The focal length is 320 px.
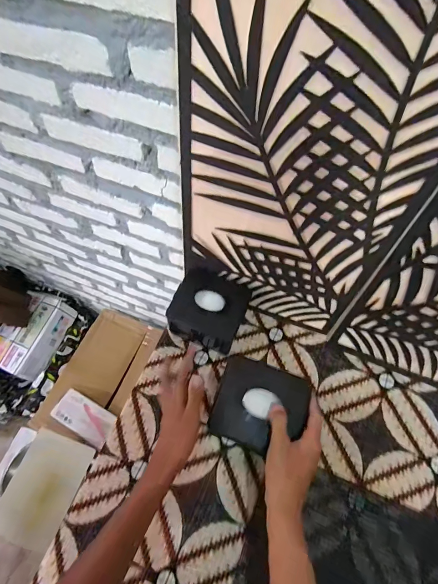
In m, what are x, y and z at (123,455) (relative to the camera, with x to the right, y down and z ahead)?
(-0.155, 0.265, 0.497)

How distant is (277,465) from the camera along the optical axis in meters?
0.38

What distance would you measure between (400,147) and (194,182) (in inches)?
9.98

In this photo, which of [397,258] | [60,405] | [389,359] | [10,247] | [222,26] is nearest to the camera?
[222,26]

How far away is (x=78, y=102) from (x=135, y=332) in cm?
81.1

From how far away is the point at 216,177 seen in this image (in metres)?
0.45

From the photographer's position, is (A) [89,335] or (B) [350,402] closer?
(B) [350,402]

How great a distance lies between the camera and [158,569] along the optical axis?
42.5 centimetres

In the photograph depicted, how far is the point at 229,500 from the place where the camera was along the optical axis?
476mm

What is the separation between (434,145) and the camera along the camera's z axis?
331 mm

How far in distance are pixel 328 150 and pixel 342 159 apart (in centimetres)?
1.9

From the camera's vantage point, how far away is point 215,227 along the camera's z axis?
514 mm

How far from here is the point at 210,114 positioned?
0.39m

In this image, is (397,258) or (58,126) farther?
(58,126)

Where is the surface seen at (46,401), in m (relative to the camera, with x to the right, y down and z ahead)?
(-0.559, 0.356, 0.995)

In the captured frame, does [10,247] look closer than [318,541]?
No

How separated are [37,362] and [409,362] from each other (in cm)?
114.5

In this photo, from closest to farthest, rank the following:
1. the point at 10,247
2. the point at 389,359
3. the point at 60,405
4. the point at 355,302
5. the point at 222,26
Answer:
the point at 222,26, the point at 355,302, the point at 389,359, the point at 60,405, the point at 10,247

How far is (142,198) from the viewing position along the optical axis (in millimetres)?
632

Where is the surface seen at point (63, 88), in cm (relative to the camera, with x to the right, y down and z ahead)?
(-23.6, -30.5, 48.8)

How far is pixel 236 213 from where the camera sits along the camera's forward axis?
48.5cm

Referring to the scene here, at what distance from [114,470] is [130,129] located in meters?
0.53

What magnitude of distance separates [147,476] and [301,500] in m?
0.19
